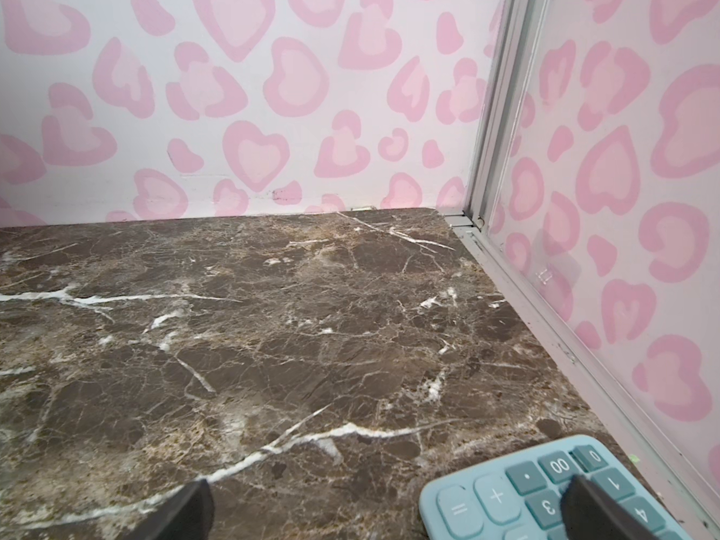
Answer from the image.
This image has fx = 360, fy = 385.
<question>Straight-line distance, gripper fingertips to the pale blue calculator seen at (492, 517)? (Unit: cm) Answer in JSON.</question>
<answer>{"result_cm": 11.2}</answer>
